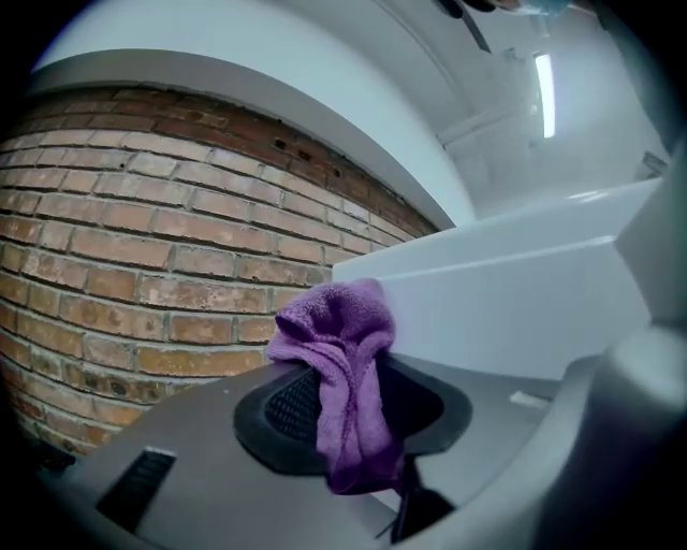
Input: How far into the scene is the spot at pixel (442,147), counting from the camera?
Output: 57.4 inches
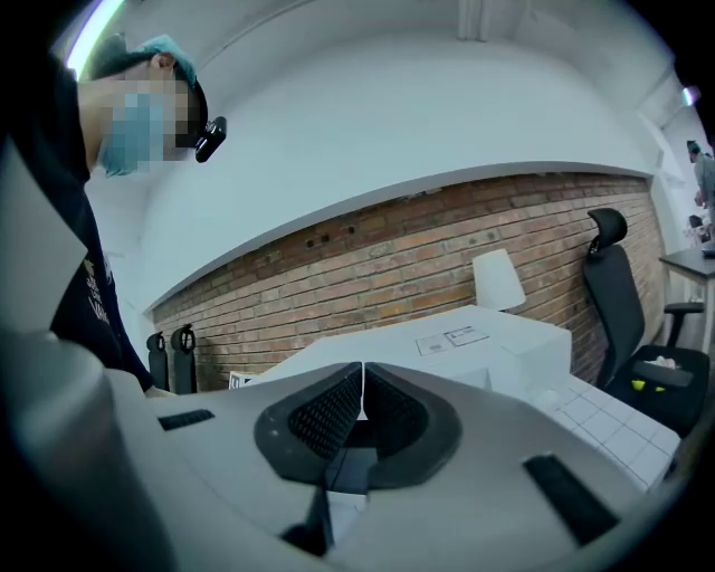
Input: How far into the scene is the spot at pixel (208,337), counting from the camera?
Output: 34.0 inches
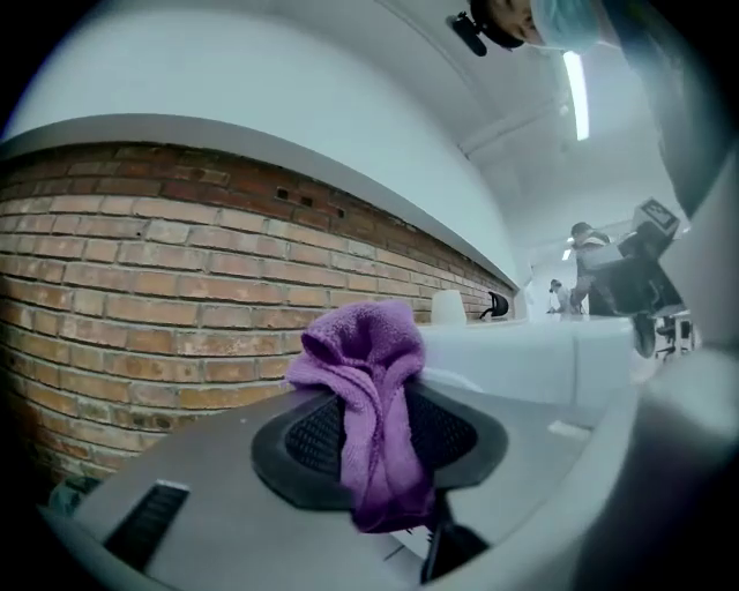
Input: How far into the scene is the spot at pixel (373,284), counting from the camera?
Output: 23.1 inches
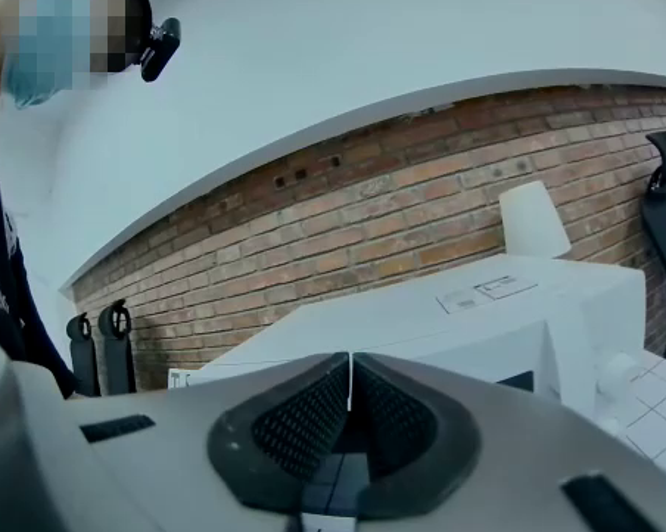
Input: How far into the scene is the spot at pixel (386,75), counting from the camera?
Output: 17.0 inches
